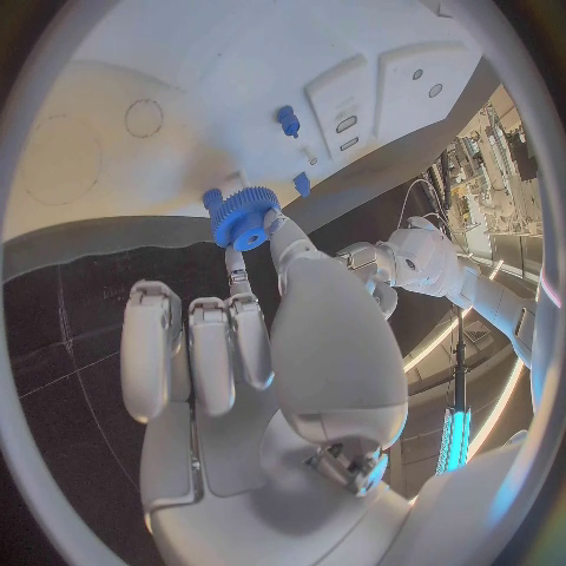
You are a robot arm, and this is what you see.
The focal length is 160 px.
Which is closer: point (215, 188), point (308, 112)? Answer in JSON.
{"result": "point (308, 112)"}
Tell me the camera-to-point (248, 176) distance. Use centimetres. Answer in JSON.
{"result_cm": 16.1}
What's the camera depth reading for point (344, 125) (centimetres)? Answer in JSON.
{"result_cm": 12.1}
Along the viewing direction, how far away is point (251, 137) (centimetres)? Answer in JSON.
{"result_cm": 11.2}
